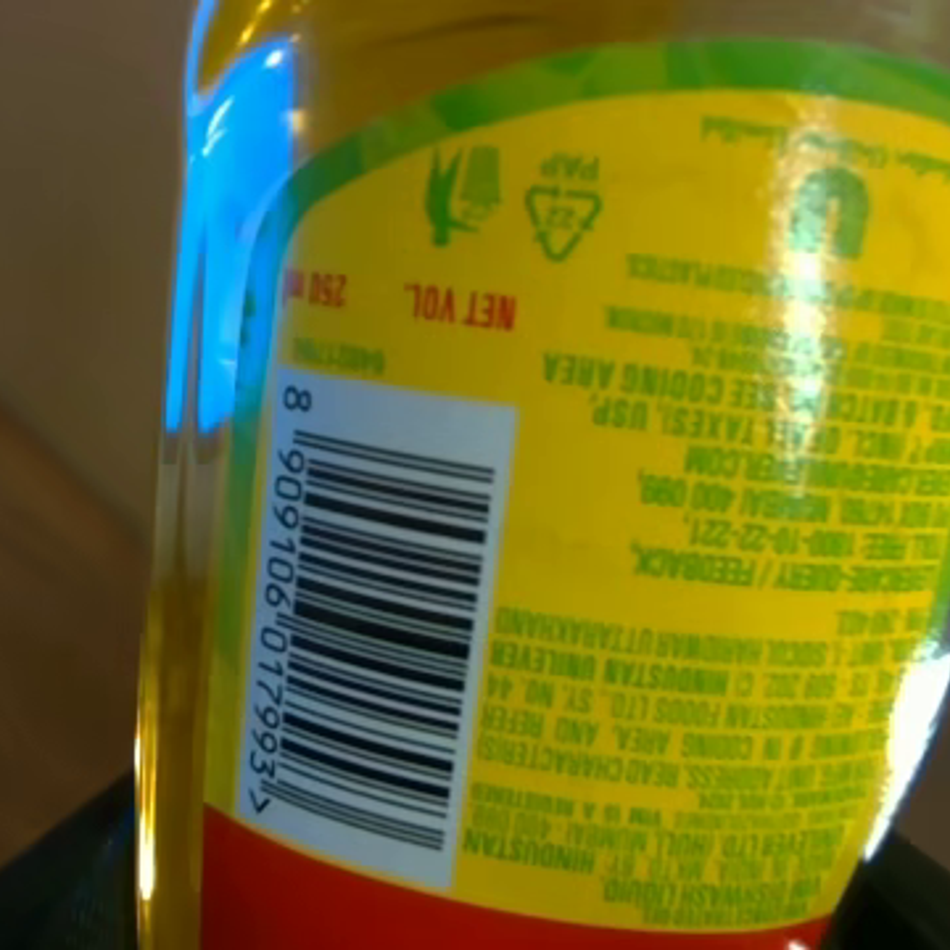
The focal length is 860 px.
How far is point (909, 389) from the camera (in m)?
0.054
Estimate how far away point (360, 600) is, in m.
0.054
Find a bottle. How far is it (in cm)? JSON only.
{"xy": [613, 246], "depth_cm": 5.0}
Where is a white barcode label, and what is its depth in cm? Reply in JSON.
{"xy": [391, 457], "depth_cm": 5.3}
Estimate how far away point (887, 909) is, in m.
0.063
